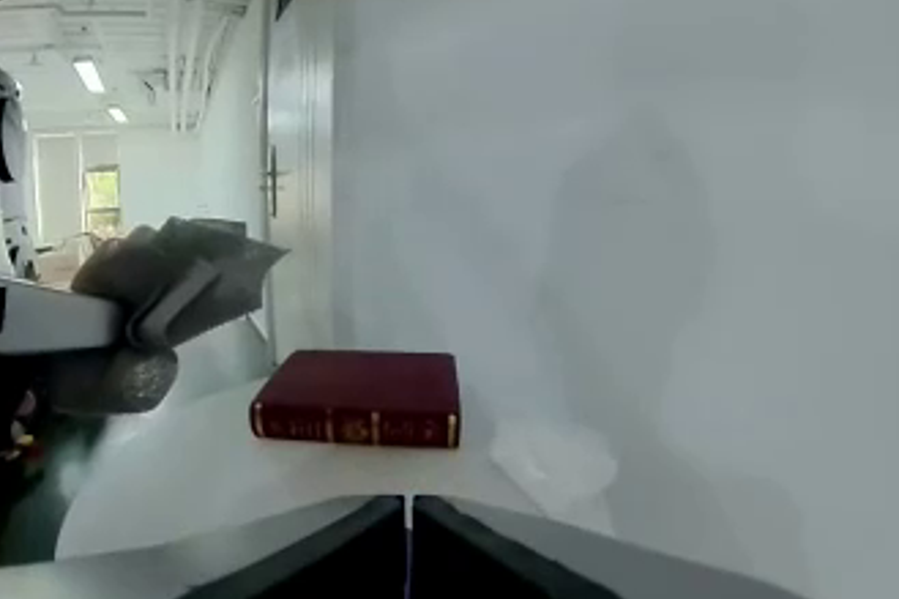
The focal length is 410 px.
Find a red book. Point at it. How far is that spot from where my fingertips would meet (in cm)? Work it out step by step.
Where the fingertips would meet: pixel (379, 488), depth ~ 10.7 cm
Red book: pixel (334, 397), depth ~ 44.0 cm
Ahead = object depth - fingertip depth = 44.0 - 10.7 = 33.3 cm
Right of the fingertips ~ -7.0 cm
Down from the fingertips ~ 6.1 cm
Total distance = sqrt(ahead**2 + right**2 + down**2) = sqrt(33.3**2 + (-7.0)**2 + 6.1**2) = 34.6 cm
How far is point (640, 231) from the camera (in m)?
0.416
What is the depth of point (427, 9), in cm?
70.1
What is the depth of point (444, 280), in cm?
75.1
